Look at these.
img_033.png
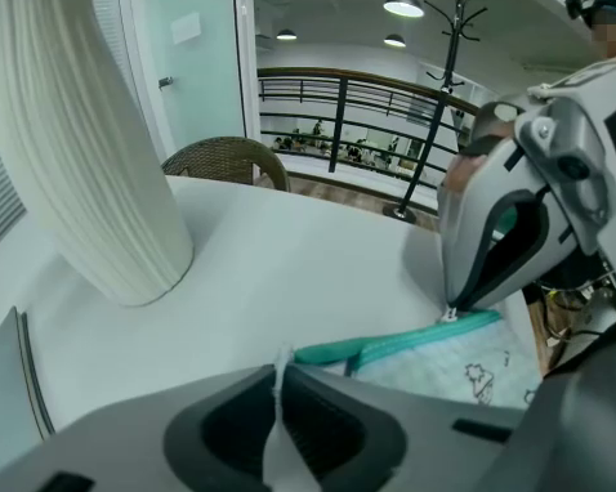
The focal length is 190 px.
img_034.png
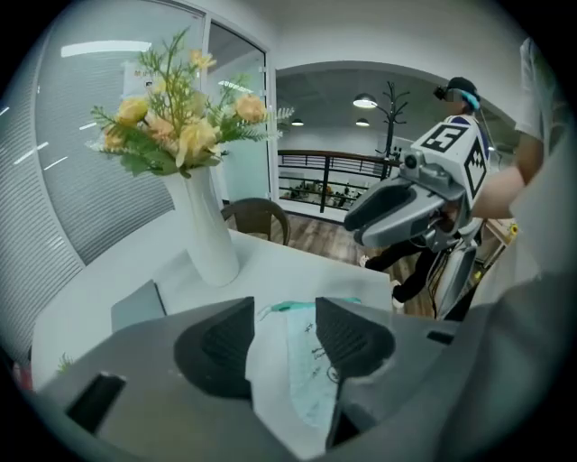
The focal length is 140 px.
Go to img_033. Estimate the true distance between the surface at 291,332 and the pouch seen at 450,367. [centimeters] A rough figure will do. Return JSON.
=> {"result_cm": 9}
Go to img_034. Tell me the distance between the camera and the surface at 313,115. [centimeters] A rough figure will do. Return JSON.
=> {"result_cm": 277}
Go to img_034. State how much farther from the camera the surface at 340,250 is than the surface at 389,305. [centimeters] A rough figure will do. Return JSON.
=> {"result_cm": 124}
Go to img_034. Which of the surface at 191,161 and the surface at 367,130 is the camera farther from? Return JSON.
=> {"result": "surface at 367,130"}
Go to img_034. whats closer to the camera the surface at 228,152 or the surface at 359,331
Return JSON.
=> {"result": "surface at 359,331"}
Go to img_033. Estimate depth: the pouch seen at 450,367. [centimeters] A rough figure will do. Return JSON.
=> {"result_cm": 8}
